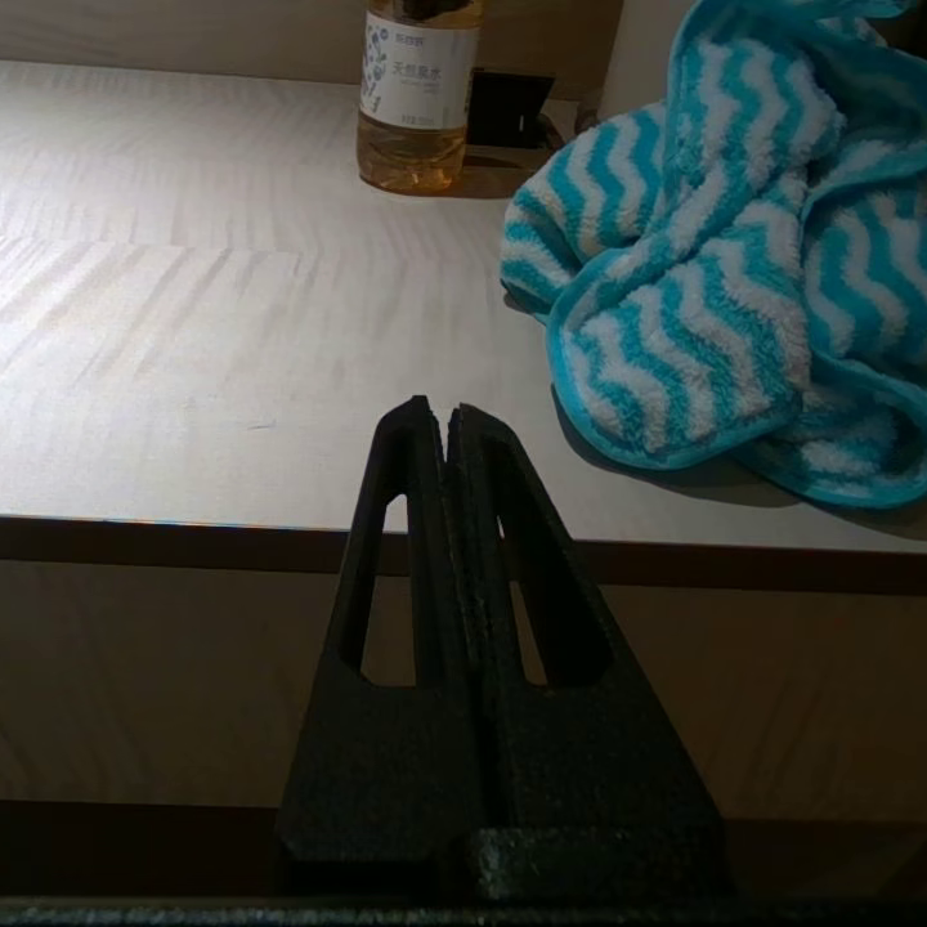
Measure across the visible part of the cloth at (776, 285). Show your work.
Physical span ≈ 19.1 cm
Edge pixels: (671, 58), (880, 507)
Apparent span = √((880 − 671)² + (507 − 58)²) = 495 px
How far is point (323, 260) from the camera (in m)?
0.42
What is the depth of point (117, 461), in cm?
28.7
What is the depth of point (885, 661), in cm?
30.9
